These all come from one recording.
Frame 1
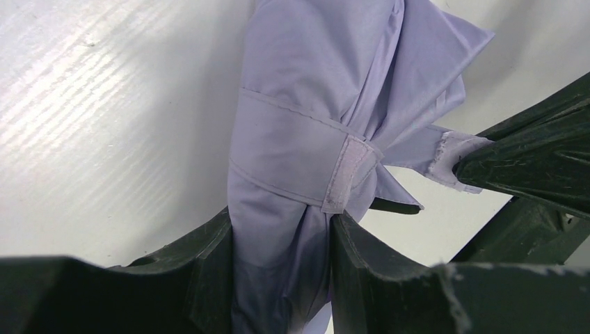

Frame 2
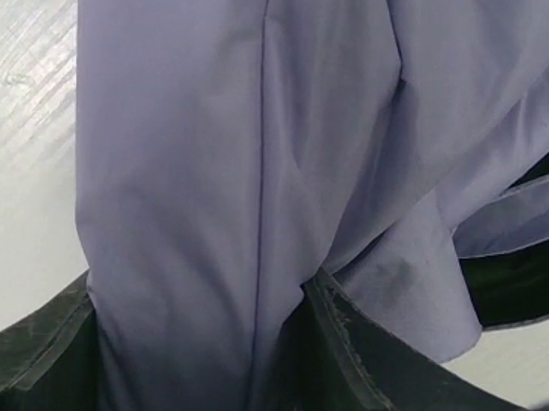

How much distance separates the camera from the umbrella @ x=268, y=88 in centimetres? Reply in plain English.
Its depth is about 10.3 cm.

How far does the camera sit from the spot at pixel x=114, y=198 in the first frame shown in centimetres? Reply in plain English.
I'd say 13.9 cm.

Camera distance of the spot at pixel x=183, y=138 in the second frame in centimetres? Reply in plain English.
Looks like 9.9 cm.

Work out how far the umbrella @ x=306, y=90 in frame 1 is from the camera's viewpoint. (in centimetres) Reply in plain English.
Its depth is about 10.1 cm.

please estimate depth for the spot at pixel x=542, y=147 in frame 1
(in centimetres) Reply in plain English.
I'd say 11.7 cm.

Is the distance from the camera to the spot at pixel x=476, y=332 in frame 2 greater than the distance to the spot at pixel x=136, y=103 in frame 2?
Yes.

